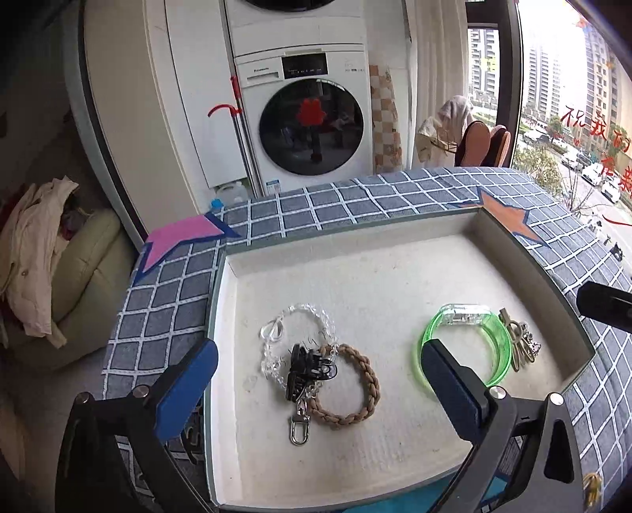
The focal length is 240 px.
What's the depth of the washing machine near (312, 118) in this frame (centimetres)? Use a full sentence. The distance from the camera to the washing machine near (312, 118) is 96.6 cm.
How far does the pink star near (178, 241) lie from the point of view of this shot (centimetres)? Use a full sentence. Seen from the camera, the pink star near (178, 241) lies at a depth of 31.4 cm.
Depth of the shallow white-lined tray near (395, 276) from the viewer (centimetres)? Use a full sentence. Seen from the camera, the shallow white-lined tray near (395, 276) lies at a depth of 22.0 cm.
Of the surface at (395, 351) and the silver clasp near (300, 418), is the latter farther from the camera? no
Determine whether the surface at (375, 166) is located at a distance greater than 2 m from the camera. no
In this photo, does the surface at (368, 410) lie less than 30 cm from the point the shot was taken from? yes
